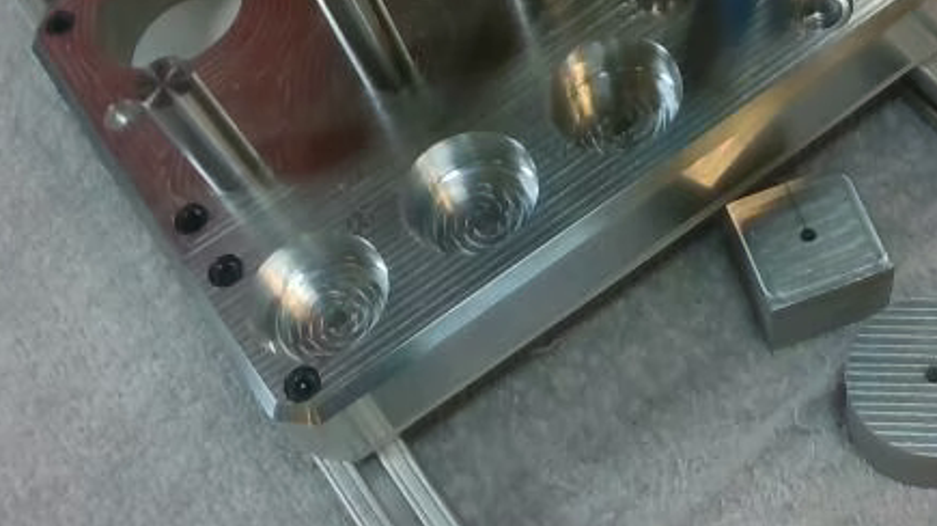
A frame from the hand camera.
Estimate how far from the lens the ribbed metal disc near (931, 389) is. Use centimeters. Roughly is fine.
The depth is 37 cm.

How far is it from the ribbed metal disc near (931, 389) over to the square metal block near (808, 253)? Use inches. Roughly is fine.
I'd say 2 in.

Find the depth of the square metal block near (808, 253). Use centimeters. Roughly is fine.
About 39 cm.

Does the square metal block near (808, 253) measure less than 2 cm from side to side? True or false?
false

